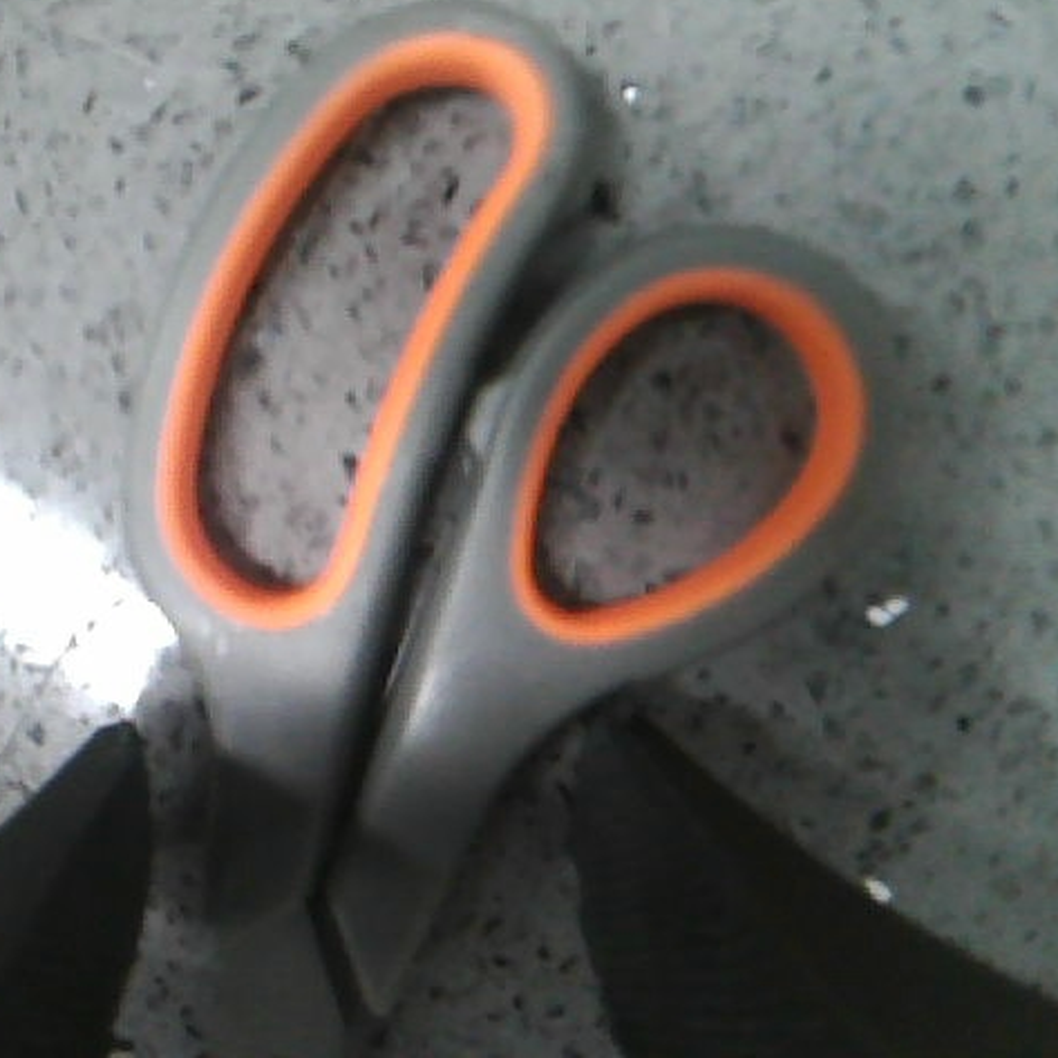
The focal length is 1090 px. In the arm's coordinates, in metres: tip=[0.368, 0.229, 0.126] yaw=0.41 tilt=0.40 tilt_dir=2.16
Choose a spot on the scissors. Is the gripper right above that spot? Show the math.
Scissors: pixel (318, 725)
Going straight down, the gripper lands at: (379, 789)
Error right in the image ≈ -0.007 m
Error up in the image ≈ 0.007 m
Image right, in the arm's axes = (cos(yaw), sin(yaw)) = (cos(0.41), sin(0.41)) = (0.917, 0.399)
Image up, in the arm's axes = (-sin(yaw), cos(yaw)) = (-0.399, 0.917)
Move = error right · image right + error up · image up = -0.007 · (0.917, 0.399) + 0.007 · (-0.399, 0.917) = (-0.009, 0.004) m
Target = tip + move = (0.368, 0.229) + (-0.009, 0.004) = (0.359, 0.233) m
Distance to move = √((-0.009)² + 0.004²) = 0.010 m
Lined up (within 0.02 m)? 0.010 < 0.02, so yes
